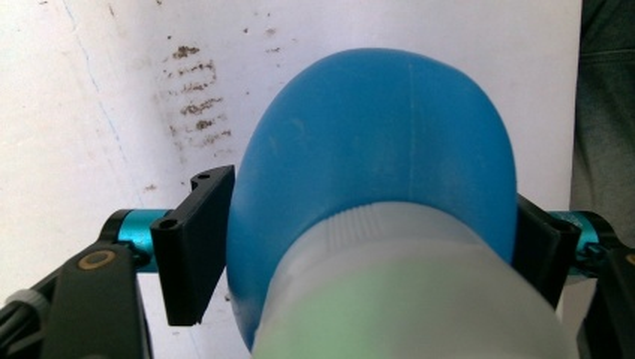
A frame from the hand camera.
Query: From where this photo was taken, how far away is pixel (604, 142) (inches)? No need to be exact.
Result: Depth: 13 inches.
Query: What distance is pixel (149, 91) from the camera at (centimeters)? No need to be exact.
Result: The camera is 20 centimeters from pixel (149, 91).
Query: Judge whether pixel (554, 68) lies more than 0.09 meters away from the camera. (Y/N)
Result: Y.
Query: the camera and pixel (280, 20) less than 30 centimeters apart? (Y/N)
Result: Y.
